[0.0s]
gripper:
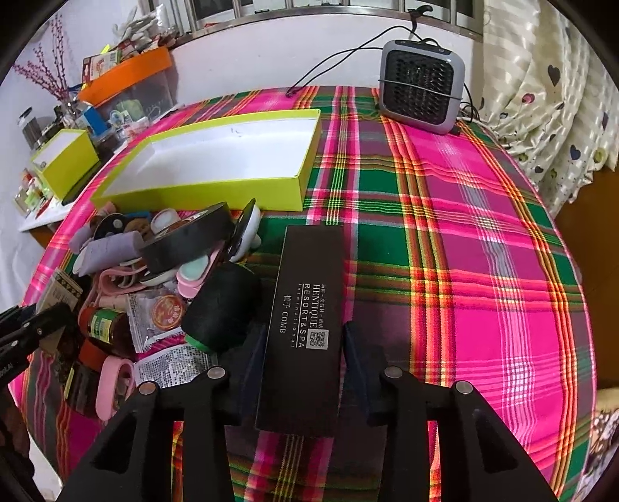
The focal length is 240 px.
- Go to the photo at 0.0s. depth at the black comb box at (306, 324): 114 mm
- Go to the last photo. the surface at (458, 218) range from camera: 174 mm
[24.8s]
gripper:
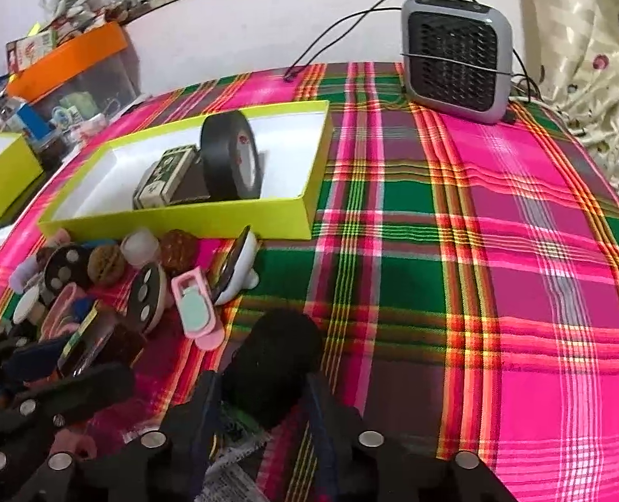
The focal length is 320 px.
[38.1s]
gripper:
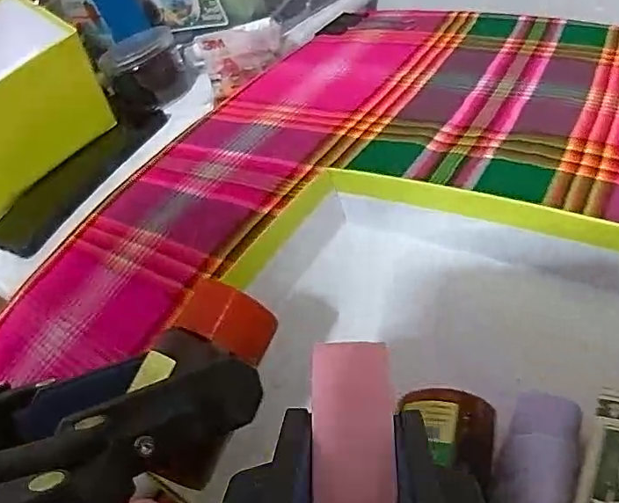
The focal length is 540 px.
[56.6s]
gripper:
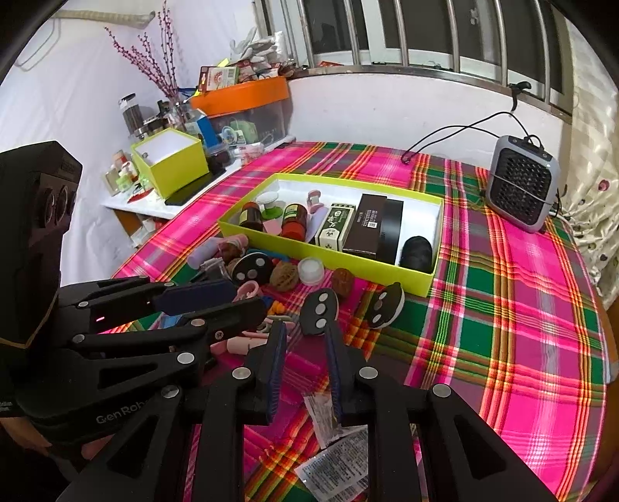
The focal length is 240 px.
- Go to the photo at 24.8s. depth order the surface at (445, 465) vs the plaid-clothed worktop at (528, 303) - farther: the plaid-clothed worktop at (528, 303)
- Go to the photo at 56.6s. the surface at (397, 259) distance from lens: 255 mm
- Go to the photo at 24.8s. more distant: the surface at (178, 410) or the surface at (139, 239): the surface at (139, 239)
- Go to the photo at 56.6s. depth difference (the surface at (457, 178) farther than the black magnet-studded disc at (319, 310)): 180 mm
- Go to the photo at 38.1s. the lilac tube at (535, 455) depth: 130 mm
